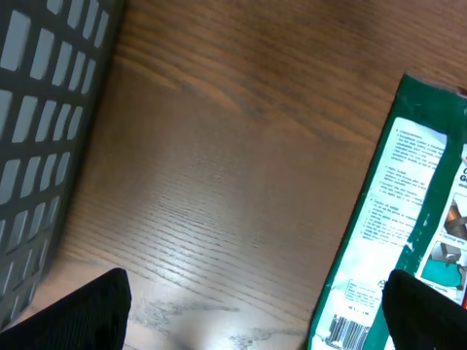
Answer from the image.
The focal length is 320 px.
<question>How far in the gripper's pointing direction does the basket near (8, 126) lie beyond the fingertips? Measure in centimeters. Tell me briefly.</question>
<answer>8.2 centimetres.</answer>
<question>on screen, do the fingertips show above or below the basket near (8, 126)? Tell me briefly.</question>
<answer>The fingertips appear below the basket near (8, 126) in the shot.</answer>
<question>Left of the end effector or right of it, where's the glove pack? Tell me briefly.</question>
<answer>Right, judging by the image.</answer>
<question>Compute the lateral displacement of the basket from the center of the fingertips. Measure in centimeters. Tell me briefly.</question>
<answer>Looks like 12.4 centimetres to the left.</answer>
